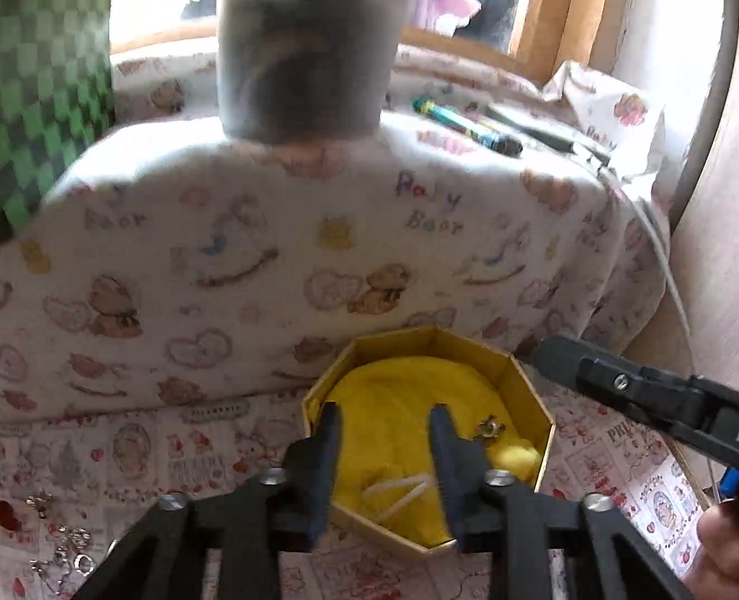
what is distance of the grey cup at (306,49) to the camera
That's 0.098 m.
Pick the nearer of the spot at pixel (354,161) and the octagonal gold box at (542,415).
Closer: the spot at pixel (354,161)
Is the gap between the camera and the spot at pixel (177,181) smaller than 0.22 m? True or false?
true
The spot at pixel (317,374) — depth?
Maybe 0.197 m.
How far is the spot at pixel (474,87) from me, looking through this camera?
The spot at pixel (474,87) sits about 0.210 m away.
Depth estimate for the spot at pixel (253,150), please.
Roughly 0.109 m from the viewpoint.
